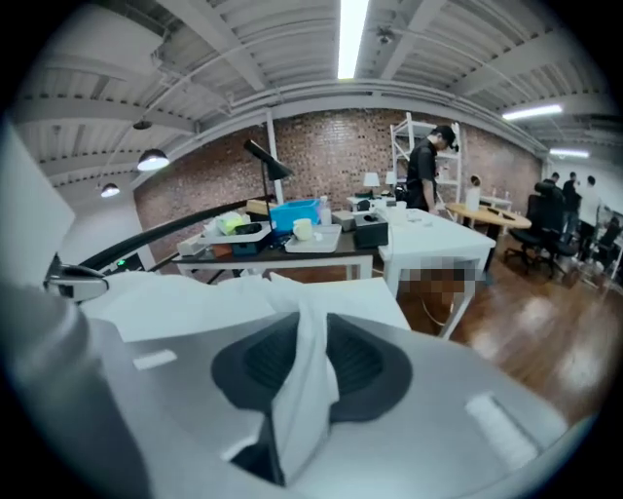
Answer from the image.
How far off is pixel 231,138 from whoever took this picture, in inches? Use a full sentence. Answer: The distance between the lens and pixel 231,138 is 93.8 in.
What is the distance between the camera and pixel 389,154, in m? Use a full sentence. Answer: Pixel 389,154 appears at a camera distance of 2.226 m.
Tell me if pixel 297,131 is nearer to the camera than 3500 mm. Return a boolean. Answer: true
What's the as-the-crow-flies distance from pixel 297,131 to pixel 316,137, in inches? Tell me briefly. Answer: Straight-line distance, pixel 297,131 to pixel 316,137: 15.0 in.
